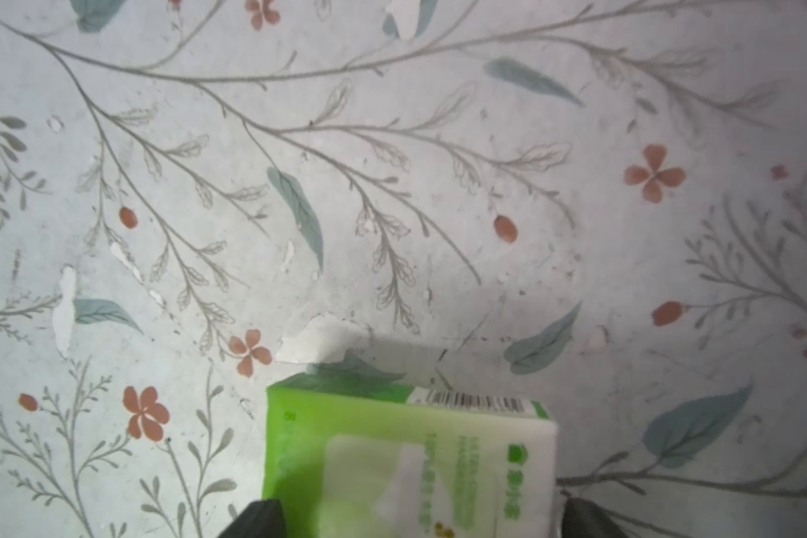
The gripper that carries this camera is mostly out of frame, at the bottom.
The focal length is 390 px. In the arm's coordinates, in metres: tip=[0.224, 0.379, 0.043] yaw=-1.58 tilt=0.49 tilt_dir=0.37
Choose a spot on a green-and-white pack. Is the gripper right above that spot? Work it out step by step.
Green-and-white pack: at (412, 476)
Going straight down, the gripper lands at: (423, 527)
Error right in the picture ≈ -0.002 m
Error up in the picture ≈ 0.013 m
Picture right, in the arm's axes = (cos(yaw), sin(yaw)) = (cos(-1.58), sin(-1.58)) = (-0.009, -1.000)
Picture up, in the arm's axes = (-sin(yaw), cos(yaw)) = (1.000, -0.009)
Move = error right × picture right + error up × picture up = -0.002 × (-0.009, -1.000) + 0.013 × (1.000, -0.009) = (0.013, 0.002) m
New position = tip + move = (0.224, 0.379) + (0.013, 0.002) = (0.237, 0.381) m
Length of the move = √(0.013² + 0.002²) = 0.013 m
Lined up (within 0.02 m)? 0.013 < 0.02, so yes
